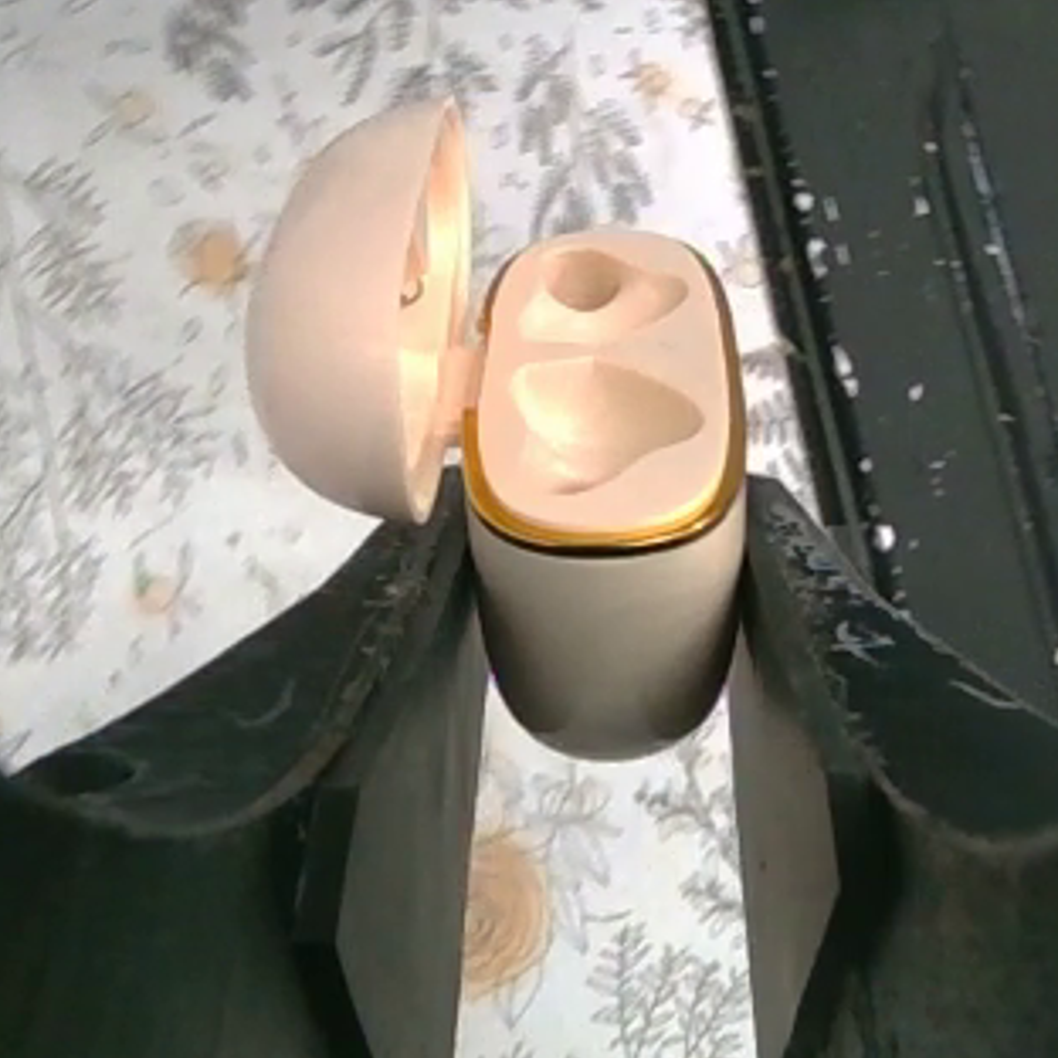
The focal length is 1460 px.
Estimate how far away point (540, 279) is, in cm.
13.0
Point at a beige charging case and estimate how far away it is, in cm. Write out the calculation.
Position in the image: (584, 401)
Edge pixels: (313, 164), (730, 619)
Size in the image = sqrt((730 - 313)**2 + (619 - 164)**2) = 617 px
Actual size ~ 5.0 cm
Depth = focal length * actual size / size in the image = 1460 * 5.0 / 617 = 11.8 cm
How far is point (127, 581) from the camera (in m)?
0.370
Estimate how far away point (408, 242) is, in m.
0.113
